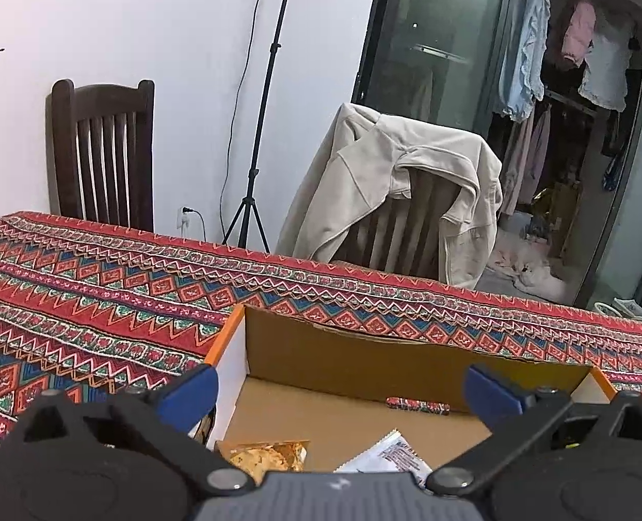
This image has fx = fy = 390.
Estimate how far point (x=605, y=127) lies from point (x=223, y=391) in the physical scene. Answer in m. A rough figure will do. 4.02 meters
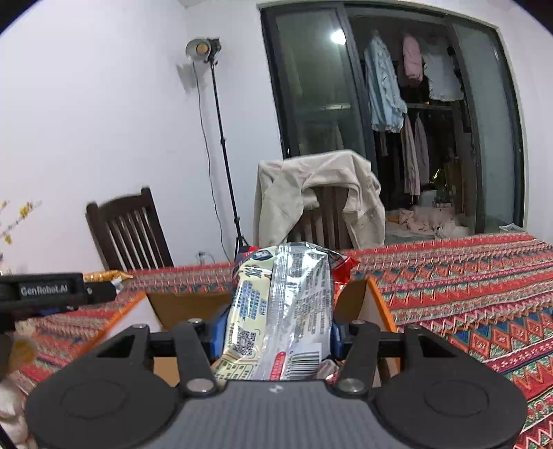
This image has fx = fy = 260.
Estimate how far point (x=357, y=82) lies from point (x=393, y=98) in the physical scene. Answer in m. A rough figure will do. 0.65 meters
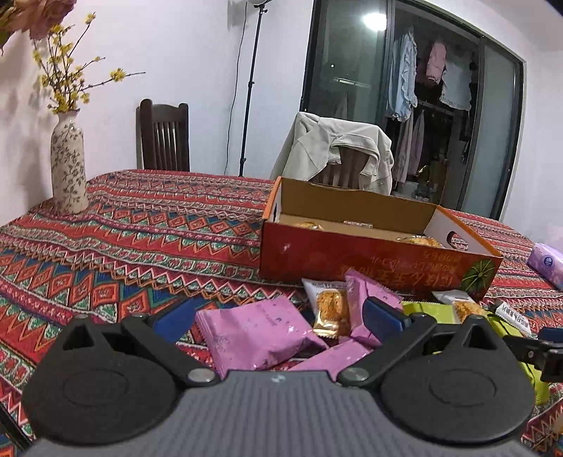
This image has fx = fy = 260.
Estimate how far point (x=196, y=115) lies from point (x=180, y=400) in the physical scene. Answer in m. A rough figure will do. 1.41 meters
